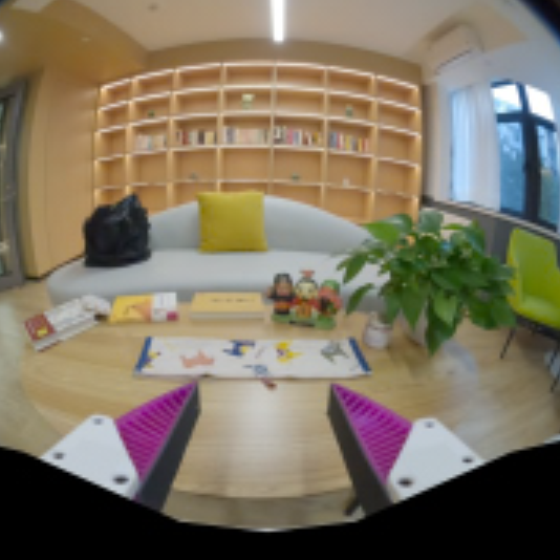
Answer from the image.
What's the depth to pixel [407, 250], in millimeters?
555 mm
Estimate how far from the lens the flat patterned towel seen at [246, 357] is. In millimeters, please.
574 mm
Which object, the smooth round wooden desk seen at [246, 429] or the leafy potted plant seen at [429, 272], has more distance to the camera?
the leafy potted plant
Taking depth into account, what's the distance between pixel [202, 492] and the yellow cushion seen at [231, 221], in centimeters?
144.5 cm
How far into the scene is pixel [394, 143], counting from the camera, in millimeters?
2841 mm
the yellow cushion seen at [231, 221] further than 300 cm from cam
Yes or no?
no
